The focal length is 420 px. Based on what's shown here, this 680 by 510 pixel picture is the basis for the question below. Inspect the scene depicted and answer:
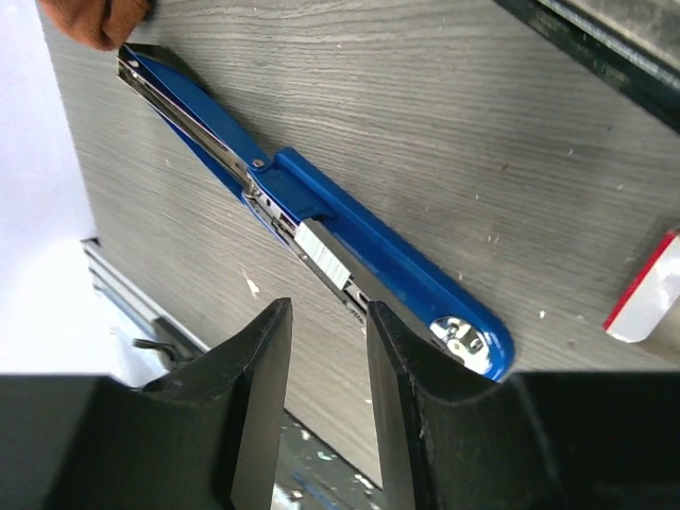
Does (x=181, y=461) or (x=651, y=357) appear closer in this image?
(x=181, y=461)

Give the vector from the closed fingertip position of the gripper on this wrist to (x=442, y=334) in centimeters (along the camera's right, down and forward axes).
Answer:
(4.7, 1.3, 2.5)

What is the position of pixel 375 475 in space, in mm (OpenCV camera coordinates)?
(27, 142, 273)

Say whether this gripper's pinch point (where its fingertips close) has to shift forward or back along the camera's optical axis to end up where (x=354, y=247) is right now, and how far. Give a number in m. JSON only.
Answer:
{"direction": "forward", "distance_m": 0.047}

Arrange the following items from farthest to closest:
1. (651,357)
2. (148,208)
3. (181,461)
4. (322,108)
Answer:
(148,208), (322,108), (651,357), (181,461)

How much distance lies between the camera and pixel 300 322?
272mm

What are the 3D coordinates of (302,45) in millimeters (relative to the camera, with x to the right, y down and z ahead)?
(-15, -99, 191)

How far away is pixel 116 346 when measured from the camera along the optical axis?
646 millimetres

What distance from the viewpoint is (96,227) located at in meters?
0.558

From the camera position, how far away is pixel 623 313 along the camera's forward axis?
12.7cm

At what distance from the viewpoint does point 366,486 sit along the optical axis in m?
0.284

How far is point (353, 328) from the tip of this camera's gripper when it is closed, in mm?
91

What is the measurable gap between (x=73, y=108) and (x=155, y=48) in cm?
22.5

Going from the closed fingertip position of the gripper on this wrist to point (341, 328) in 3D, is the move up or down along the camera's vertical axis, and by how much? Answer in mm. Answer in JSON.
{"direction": "down", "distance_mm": 23}

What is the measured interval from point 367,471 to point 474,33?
0.850 ft

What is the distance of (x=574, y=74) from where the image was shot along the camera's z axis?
0.124 metres

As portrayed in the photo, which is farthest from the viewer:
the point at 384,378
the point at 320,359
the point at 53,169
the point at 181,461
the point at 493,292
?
the point at 53,169

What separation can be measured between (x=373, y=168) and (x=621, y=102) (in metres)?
0.095

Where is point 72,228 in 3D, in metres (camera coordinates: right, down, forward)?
(-0.353, -0.042, 0.559)

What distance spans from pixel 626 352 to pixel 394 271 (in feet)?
0.295

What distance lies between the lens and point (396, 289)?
184mm

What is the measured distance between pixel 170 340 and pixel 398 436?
0.409 m

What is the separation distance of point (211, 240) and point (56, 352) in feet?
1.493

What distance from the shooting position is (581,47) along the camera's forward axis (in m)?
0.119

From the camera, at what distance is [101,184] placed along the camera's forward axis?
1.471 feet

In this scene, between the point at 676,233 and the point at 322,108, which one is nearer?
the point at 676,233

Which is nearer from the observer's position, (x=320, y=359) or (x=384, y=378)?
(x=384, y=378)
